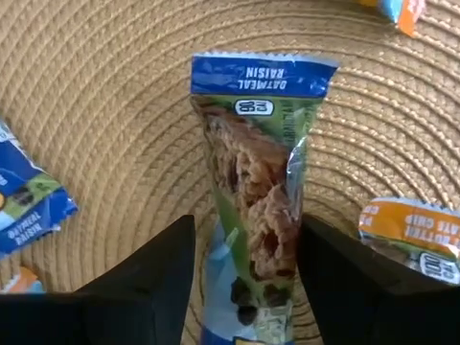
### I need the actual distance from the oatmeal raisin bar at pixel (257, 182) to the spot at (435, 59), not the on-screen one. Tell me briefly.
Estimated: 68mm.

### I need the actual distance from the spot at (226, 174) to the spot at (21, 199), not the on-screen one. Tell me briefly.
Estimated: 78mm.

### I need the actual distance from the spot at (100, 86) to the spot at (53, 21), not the on-screen one. Tell me briefly.
Estimated: 28mm.

### I need the actual distance from the spot at (152, 111) to the spot at (362, 30), not the on-screen one. Tell me briefly.
Estimated: 73mm.

### How far does the camera sit from the spot at (152, 111)? Tell me briefly.
Its depth is about 109mm.

### Where along the depth axis is the oatmeal raisin bar at pixel (257, 182), counting from the camera? Tell me briefly.
I'd say 88mm.

